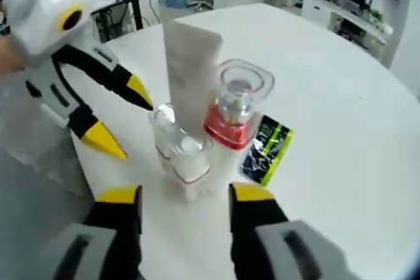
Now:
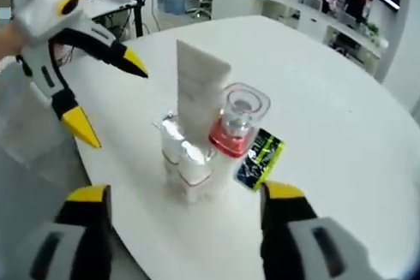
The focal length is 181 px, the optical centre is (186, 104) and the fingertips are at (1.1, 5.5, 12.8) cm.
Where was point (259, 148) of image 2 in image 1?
[266, 138]
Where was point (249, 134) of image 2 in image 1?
[252, 120]
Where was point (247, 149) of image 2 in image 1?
[250, 139]
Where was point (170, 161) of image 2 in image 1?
[164, 156]
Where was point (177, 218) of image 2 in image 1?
[177, 218]
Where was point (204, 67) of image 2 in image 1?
[194, 42]
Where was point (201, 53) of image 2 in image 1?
[191, 28]
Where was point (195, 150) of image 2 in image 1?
[189, 142]
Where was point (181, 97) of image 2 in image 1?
[172, 82]
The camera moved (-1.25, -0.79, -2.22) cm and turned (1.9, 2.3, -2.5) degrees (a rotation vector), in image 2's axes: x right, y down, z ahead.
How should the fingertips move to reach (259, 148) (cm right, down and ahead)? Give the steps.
In image 1: (266, 138)
Lens distortion: small
Without the rotation = (266, 138) rotated by (-1.9, -2.3, 2.5) degrees = (256, 147)
Shift in x = 256 − 259 = -3 px, too small to triangulate
Depth by eye ≈ 28.8 cm
Right of the camera ≈ 12.6 cm
Down from the camera ≈ 7.5 cm
Offset = (right, down, depth) − fingertips = (12.6, 7.5, 28.8) − (1.1, 5.5, 12.8) = (11.5, 2.0, 16.0) cm
If I closed now, would that point be between the fingertips? no
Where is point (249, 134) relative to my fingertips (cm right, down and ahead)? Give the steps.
In image 1: (252, 120)
Lens distortion: small
Without the rotation = (252, 120) rotated by (-1.9, -2.3, 2.5) degrees = (243, 128)
Shift in x = 243 − 249 = -6 px, too small to triangulate
Depth by eye ≈ 14.4 cm
Right of the camera ≈ 5.3 cm
Down from the camera ≈ 2.5 cm
Offset = (right, down, depth) − fingertips = (5.3, 2.5, 14.4) − (1.1, 5.5, 12.8) = (4.2, -3.0, 1.6) cm
If I closed now, would that point be between the fingertips? no
